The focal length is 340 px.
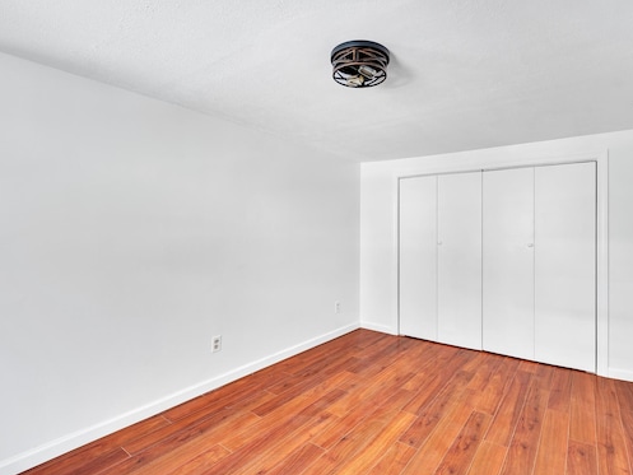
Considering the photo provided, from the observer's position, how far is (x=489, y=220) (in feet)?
11.1

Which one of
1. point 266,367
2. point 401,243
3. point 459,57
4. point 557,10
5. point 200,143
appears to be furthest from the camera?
point 401,243

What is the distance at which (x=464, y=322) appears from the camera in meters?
3.57

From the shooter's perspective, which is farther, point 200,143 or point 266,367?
point 266,367

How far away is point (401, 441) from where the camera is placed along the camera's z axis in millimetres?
2041

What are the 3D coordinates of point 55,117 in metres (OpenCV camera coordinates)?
(-1.46, -0.68, 2.01)

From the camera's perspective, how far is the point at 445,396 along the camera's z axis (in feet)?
8.35

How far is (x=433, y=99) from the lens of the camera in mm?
2173

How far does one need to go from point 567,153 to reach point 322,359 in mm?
3042

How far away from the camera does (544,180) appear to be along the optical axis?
120 inches

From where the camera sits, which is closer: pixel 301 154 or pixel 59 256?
pixel 59 256

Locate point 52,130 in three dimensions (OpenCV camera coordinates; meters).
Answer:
(-1.46, -0.60, 2.00)

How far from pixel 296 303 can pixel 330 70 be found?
233 cm

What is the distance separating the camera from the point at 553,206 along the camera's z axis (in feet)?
9.88

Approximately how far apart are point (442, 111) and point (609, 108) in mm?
1167

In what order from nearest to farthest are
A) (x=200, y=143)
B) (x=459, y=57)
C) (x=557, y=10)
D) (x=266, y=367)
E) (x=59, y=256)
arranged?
(x=557, y=10)
(x=459, y=57)
(x=59, y=256)
(x=200, y=143)
(x=266, y=367)

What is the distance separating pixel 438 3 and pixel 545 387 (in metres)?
2.91

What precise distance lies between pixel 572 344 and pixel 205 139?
3684mm

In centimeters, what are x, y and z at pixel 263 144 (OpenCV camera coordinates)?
(-48, -86, 312)

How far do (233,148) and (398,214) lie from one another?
213cm

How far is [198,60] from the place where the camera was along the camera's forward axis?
1804 mm

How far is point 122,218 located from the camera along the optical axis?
7.45ft
